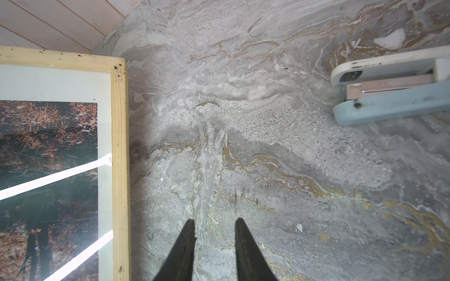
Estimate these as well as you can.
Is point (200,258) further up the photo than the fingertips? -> no
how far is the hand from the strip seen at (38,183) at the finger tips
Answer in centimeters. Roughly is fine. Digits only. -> 25
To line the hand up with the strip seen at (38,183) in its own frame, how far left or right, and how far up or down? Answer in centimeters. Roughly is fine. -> left 22, down 5
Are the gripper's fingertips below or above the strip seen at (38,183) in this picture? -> below
